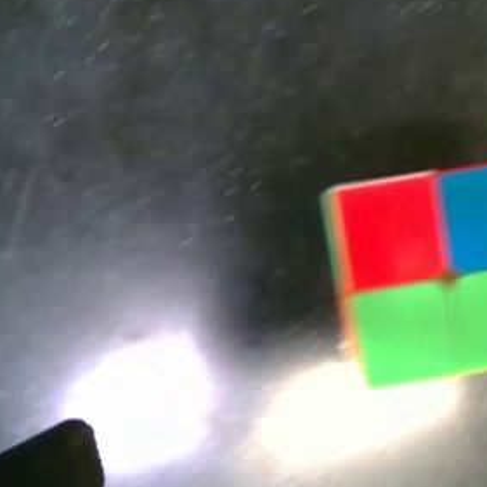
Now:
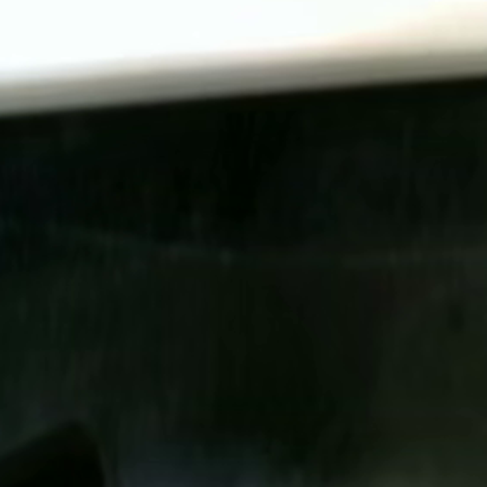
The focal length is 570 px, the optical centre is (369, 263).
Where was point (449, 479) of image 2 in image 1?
[286, 9]
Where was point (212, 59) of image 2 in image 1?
out of view
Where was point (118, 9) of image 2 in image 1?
out of view
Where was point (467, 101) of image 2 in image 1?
out of view
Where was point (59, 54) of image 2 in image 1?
out of view
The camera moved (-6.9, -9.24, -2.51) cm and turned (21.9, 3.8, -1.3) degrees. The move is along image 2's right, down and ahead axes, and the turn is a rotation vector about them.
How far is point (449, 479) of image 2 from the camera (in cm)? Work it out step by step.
Match in image 1: (286, 9)
Lens distortion: small
With the camera's turn undone = (286, 9) rotated by (-21.9, -3.8, 1.3) degrees = (259, 239)
Parallax in y = 239 - 479 = -240 px
Pixels from centre = 239 - 263 = -24 px
Depth = (focal length * move down - pixels from centre * move ahead) / parallax = (570 * (-9.24) - (-24) * (-2.51)) / (-240) = (-5266.8 - 60.24) / (-240) = -5327.04 / (-240) = 22.2 cm
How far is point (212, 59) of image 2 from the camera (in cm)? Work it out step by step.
Match in image 1: out of view, so can't triangulate
Depth: about 15.1 cm
